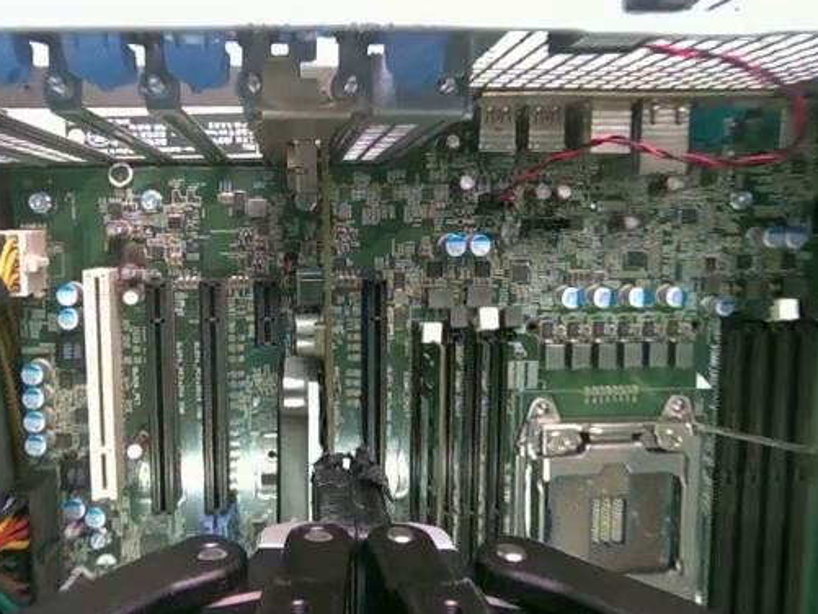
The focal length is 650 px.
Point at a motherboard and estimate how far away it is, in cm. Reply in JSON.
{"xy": [497, 337], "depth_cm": 24.3}
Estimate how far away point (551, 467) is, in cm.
25.3
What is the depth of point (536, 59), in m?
0.17
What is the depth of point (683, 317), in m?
0.25
